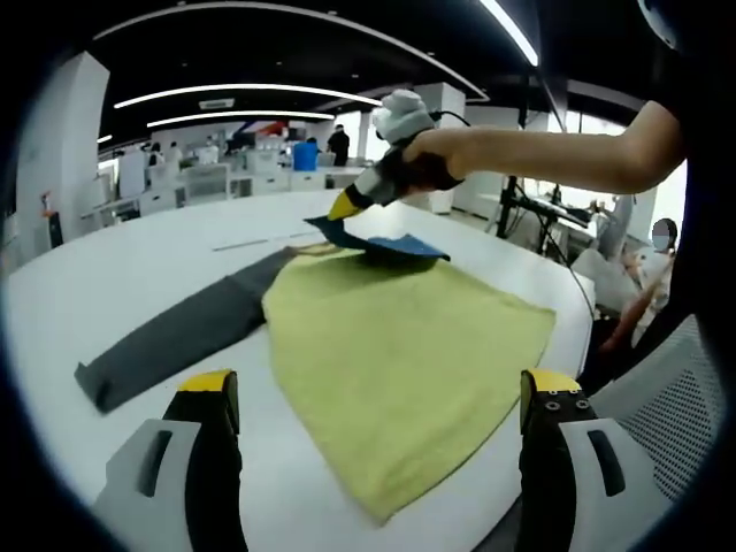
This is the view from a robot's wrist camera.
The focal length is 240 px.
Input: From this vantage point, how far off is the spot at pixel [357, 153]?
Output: Approximately 6151 millimeters.
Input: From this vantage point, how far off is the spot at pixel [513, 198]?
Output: Approximately 776 millimeters.
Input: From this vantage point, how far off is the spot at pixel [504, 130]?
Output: Approximately 213 millimeters.
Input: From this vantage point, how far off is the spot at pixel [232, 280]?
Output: Approximately 327 millimeters.
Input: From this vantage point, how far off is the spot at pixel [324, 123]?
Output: Approximately 6194 millimeters.
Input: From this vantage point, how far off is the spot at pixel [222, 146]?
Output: Approximately 4942 millimeters.
